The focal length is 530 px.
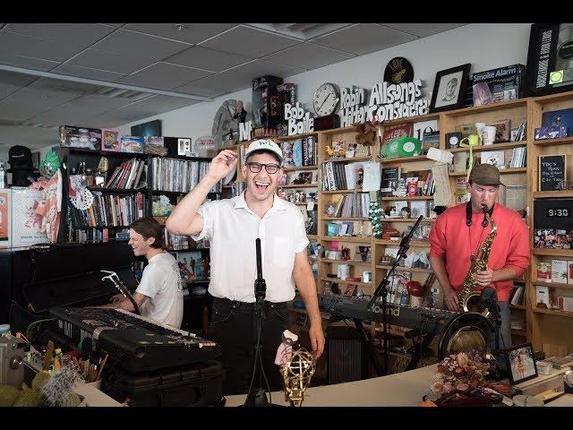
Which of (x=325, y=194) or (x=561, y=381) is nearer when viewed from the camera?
(x=561, y=381)

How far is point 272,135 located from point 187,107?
2.83 m

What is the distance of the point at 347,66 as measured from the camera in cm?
599

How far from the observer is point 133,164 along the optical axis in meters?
5.93

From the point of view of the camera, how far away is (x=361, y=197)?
5652mm

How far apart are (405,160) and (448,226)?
172 centimetres

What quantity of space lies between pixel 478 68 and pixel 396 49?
39.3 inches

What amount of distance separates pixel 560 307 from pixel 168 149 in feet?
14.6

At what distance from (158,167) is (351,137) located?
2241mm

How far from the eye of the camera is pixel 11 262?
413 cm

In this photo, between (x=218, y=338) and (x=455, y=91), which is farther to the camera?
(x=455, y=91)

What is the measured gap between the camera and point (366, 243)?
566 centimetres

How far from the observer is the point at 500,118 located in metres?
4.62

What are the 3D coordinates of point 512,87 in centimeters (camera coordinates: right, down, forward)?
(188, -106, 442)

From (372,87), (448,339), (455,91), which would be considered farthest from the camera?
(372,87)

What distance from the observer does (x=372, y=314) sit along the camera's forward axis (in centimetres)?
401

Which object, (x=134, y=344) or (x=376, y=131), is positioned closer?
(x=134, y=344)

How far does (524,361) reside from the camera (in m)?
2.20

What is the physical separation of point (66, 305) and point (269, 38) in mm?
3186

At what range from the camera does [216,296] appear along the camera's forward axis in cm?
271

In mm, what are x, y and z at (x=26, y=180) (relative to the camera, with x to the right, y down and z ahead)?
(-3047, -404, 6234)

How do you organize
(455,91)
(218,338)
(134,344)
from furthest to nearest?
(455,91)
(218,338)
(134,344)

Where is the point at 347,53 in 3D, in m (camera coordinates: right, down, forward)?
(0.66, -1.75, 5.75)
